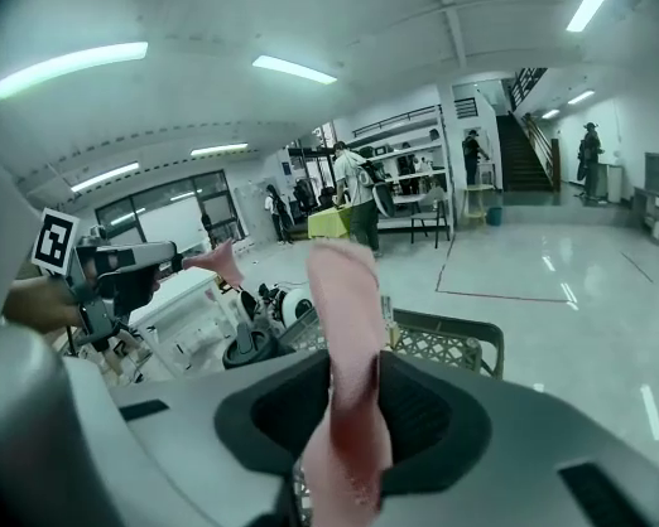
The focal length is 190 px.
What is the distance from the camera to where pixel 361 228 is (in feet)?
7.79

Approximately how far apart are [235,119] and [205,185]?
2.51 m

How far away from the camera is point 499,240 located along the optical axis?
1953mm

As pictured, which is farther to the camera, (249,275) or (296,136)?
(296,136)

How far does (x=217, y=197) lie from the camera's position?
194.85 inches

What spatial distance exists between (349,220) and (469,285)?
1.69 m

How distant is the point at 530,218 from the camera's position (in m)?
2.03

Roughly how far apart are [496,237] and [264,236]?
5.50 meters

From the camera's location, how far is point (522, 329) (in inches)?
33.68

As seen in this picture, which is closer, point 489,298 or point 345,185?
point 489,298

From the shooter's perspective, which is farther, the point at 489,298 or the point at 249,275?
the point at 249,275

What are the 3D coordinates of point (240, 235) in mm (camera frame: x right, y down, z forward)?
(-2657, -829, 5480)

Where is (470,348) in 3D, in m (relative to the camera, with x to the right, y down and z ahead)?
(0.329, 0.208, 0.360)

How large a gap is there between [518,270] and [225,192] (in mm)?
6463

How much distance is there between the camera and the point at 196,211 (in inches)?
180.72

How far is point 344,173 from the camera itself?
2.20 m

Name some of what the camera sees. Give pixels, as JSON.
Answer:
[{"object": "folded pink fabric cloth", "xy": [340, 303]}]

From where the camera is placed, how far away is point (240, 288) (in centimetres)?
240.8
